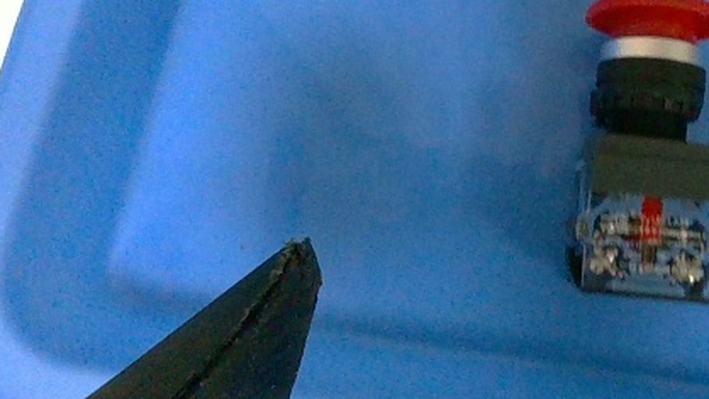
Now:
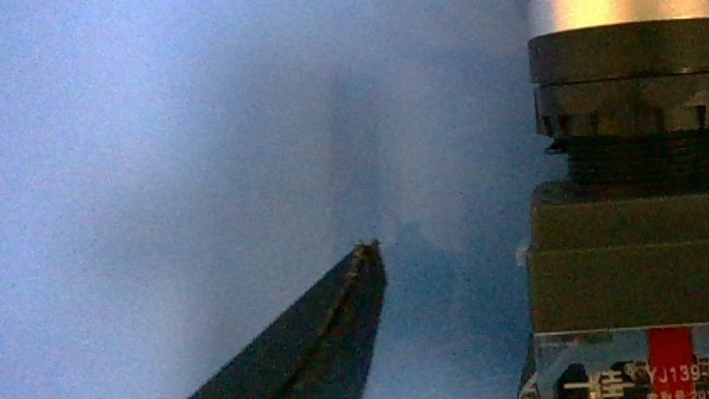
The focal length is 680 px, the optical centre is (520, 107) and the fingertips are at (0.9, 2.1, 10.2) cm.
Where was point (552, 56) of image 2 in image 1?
[612, 68]
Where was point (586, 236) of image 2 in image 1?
[621, 149]
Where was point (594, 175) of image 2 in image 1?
[624, 129]
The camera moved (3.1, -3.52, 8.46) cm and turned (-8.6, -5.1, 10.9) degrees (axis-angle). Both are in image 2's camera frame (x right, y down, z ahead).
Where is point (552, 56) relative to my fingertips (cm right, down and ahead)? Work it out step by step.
In image 1: (612, 68)
Lens distortion: small
With the camera's turn undone = (612, 68) rotated by (8.6, 5.1, -10.9) degrees = (658, -60)
Disparity in y = -60 - 56 = -116 px
Pixels from centre = -60 - 107 = -167 px
Depth = (focal length * move down - pixels from centre * move ahead) / disparity = (680 * (-3.52) - (-167) * 8.46) / (-116) = (-2393.6 - (-1412.82)) / (-116) = -980.78 / (-116) = 8.5 cm
Right of the camera = (x - centre x) * depth / focal length = (552 - 520) * 8.5 / 680 = 0.4 cm
Down from the camera = (y - centre y) * depth / focal length = (56 - 107) * 8.5 / 680 = -0.6 cm
From the fingertips = (right, down, depth) - fingertips = (0.4, -0.6, 8.5) - (0.9, 2.1, 10.2) = (-0.5, -2.7, -1.7) cm
Between the fingers? no
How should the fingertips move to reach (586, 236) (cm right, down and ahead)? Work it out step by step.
In image 1: (621, 149)
Lens distortion: small
With the camera's turn undone = (621, 149) rotated by (8.6, 5.1, -10.9) degrees = (681, 21)
Disparity in y = 21 - 236 = -215 px
Pixels from centre = 21 - 107 = -86 px
Depth = (focal length * move down - pixels from centre * move ahead) / disparity = (680 * (-3.52) - (-86) * 8.46) / (-215) = (-2393.6 - (-727.56)) / (-215) = -1666.04 / (-215) = 7.7 cm
Right of the camera = (x - centre x) * depth / focal length = (586 - 520) * 7.7 / 680 = 0.7 cm
Down from the camera = (y - centre y) * depth / focal length = (236 - 107) * 7.7 / 680 = 1.5 cm
From the fingertips = (right, down, depth) - fingertips = (0.7, 1.5, 7.7) - (0.9, 2.1, 10.2) = (-0.2, -0.6, -2.5) cm
Between the fingers? maybe
